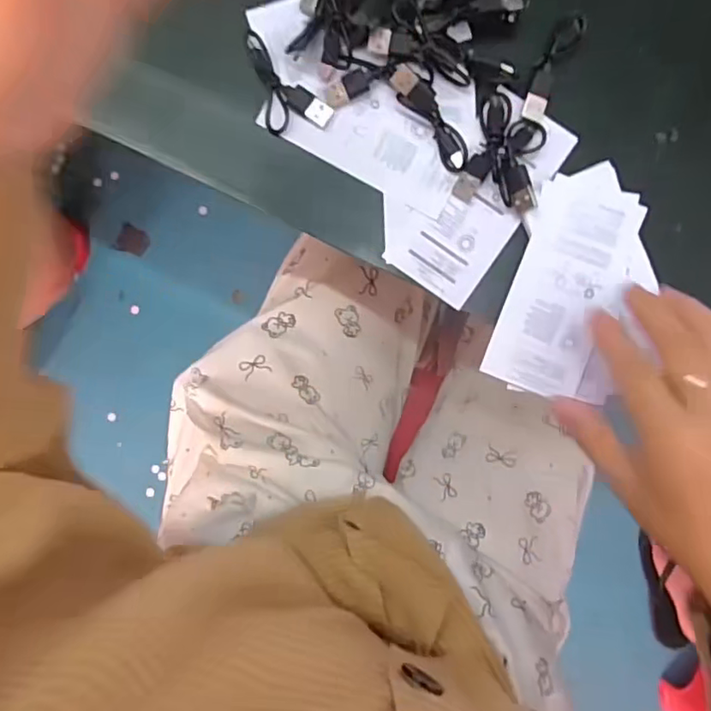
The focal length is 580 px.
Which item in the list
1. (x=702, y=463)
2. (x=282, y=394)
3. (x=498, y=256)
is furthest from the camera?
(x=282, y=394)

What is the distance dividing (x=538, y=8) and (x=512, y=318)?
180 millimetres

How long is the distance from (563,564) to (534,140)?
33.8 cm

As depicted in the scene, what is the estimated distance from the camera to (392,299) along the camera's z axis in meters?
0.491

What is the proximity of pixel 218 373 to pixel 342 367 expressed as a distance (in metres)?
0.100

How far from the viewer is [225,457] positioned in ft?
1.487

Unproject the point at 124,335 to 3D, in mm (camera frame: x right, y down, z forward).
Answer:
(-429, -35, 1113)

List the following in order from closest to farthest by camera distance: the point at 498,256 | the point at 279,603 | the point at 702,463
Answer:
the point at 702,463
the point at 279,603
the point at 498,256

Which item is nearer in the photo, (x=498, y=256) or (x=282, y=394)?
(x=498, y=256)

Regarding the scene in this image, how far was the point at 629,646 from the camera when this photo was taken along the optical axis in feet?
2.360

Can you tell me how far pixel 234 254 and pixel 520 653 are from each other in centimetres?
89.7

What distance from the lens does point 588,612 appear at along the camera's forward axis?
76.0 centimetres

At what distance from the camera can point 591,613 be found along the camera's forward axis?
29.85 inches

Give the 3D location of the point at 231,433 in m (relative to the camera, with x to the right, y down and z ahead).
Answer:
(-0.097, 0.062, 0.467)

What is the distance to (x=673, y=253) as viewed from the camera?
0.330m

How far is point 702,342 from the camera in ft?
0.887

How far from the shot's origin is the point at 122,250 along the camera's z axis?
1.097 metres

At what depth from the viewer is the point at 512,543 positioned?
45.9 cm

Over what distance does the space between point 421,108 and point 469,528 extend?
314 mm

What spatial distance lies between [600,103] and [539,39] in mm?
51

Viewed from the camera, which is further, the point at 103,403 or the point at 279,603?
the point at 103,403

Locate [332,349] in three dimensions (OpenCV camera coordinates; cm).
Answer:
(-1.7, -0.4, 47.2)

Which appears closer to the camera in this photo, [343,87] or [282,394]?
[343,87]
